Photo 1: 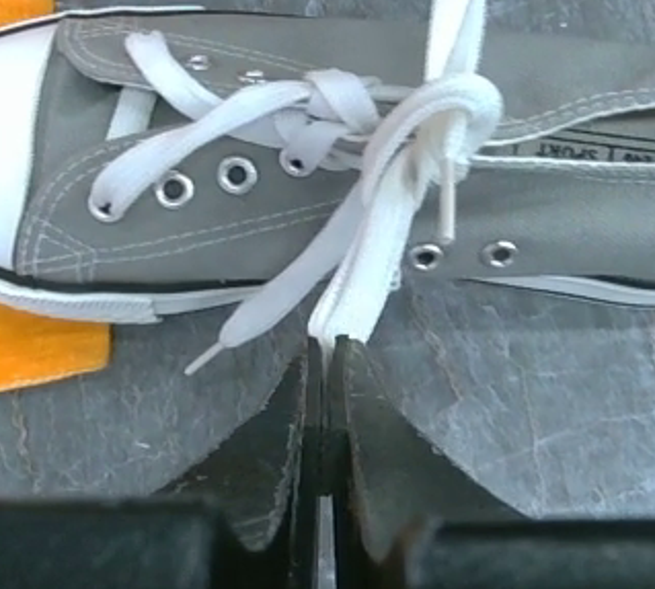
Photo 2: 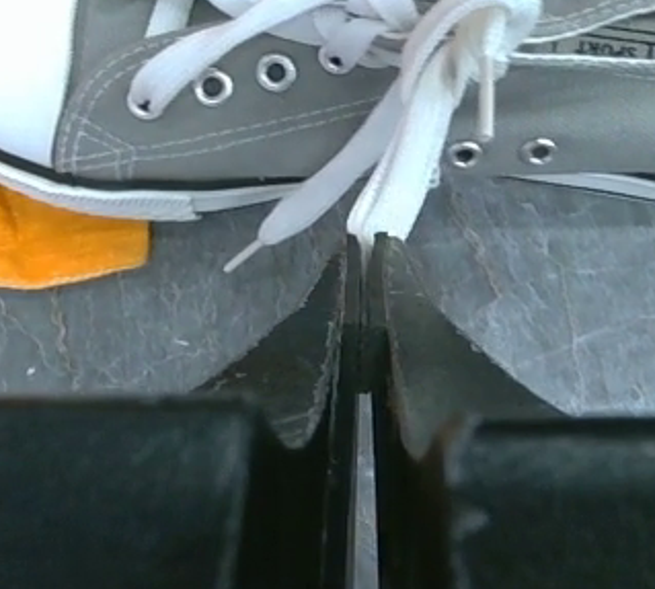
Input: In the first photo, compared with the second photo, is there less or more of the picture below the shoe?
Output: less
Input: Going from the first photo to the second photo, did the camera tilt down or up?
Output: down
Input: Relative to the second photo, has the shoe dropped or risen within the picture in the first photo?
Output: dropped
